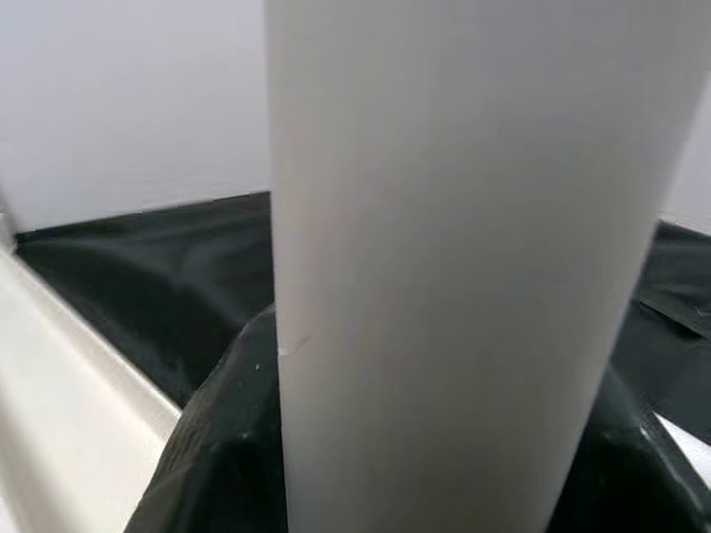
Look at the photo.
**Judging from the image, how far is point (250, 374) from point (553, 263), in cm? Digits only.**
4.1

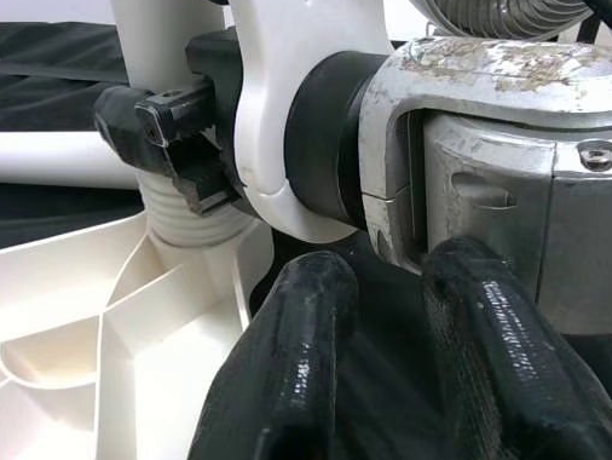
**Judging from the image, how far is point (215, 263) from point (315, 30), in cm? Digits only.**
13.8

